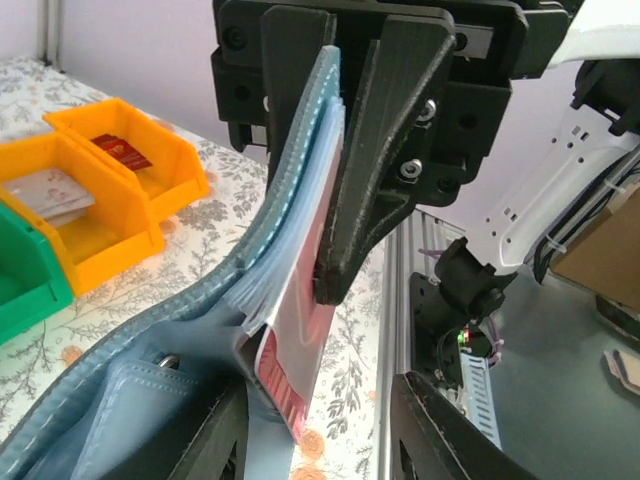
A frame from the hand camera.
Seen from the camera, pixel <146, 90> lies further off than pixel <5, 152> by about 35.8 centimetres.
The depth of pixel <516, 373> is 62.4 centimetres.
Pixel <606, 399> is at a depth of 66.1 centimetres.
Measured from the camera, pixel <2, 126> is 58.0 centimetres away.
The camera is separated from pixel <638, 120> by 38.6 centimetres.
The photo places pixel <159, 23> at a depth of 73.3 centimetres.
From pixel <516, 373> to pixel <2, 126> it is 79.9 centimetres.
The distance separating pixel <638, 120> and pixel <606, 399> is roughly 47.0 centimetres.
